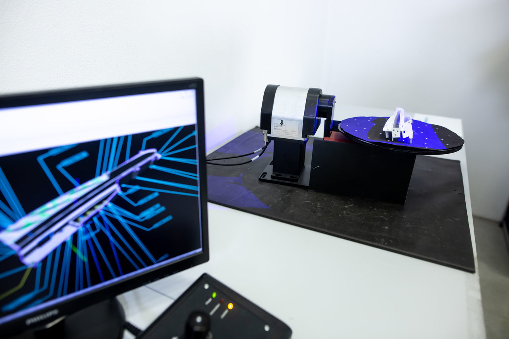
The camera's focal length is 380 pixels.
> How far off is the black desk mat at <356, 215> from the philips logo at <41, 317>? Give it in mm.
Around 830 mm.
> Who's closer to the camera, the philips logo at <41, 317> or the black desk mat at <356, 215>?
That's the philips logo.
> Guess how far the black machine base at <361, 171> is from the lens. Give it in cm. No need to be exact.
The depth is 118 cm.
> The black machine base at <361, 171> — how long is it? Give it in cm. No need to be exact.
I make the black machine base at <361, 171> about 32 cm.
